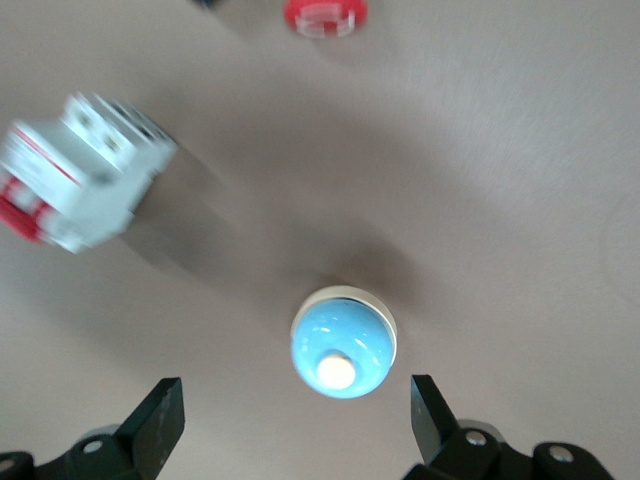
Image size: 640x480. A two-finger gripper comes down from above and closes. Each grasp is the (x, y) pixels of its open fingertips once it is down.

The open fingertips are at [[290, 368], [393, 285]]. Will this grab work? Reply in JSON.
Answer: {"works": true}

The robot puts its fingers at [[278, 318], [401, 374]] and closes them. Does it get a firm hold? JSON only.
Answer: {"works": true}

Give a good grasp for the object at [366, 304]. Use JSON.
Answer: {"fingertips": [[282, 318], [413, 351]]}

